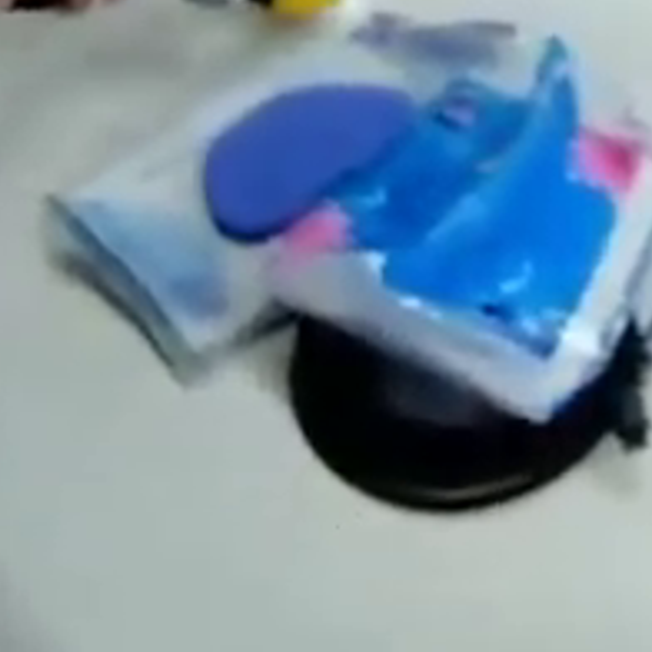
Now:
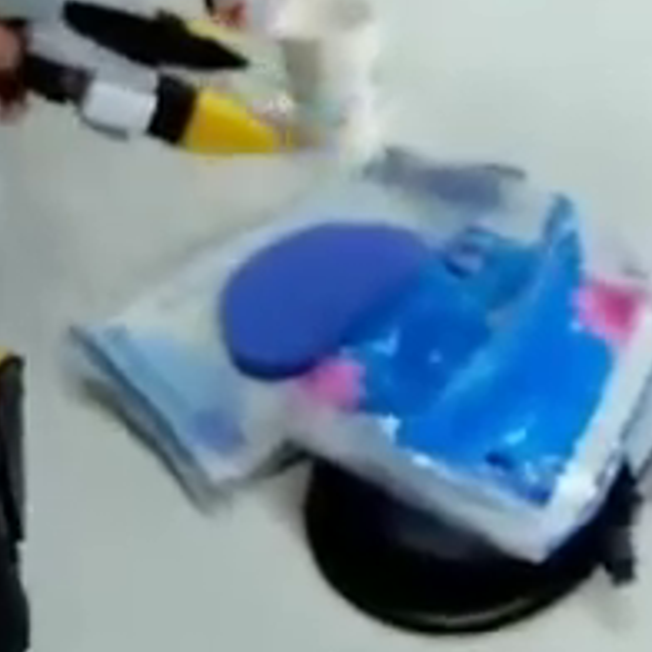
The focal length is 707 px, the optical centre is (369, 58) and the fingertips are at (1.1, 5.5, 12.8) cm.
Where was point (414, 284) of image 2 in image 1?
[403, 139]
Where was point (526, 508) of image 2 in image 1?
[526, 360]
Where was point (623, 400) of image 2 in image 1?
[627, 254]
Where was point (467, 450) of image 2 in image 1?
[460, 295]
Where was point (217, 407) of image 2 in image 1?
[198, 273]
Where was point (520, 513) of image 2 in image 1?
[520, 365]
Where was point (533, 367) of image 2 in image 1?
[530, 214]
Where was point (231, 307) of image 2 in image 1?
[212, 172]
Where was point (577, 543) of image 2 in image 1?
[583, 403]
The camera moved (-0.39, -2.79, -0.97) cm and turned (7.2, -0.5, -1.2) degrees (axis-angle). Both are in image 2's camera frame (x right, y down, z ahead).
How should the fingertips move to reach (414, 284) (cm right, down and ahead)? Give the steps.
In image 1: (403, 139)
Lens distortion: too large to triangulate
Depth by eye ≈ 28.2 cm
Right of the camera ≈ 1.8 cm
Down from the camera ≈ 9.4 cm
From the fingertips = (right, down, depth) − fingertips = (1.8, 9.4, 28.2) − (1.1, 5.5, 12.8) = (0.7, 3.9, 15.4) cm
Between the fingers? no
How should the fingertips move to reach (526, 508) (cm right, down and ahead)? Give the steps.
In image 1: (526, 360)
Lens distortion: too large to triangulate
Depth by eye ≈ 16.9 cm
Right of the camera ≈ 4.5 cm
Down from the camera ≈ 12.9 cm
From the fingertips = (right, down, depth) − fingertips = (4.5, 12.9, 16.9) − (1.1, 5.5, 12.8) = (3.4, 7.4, 4.1) cm
Between the fingers? no
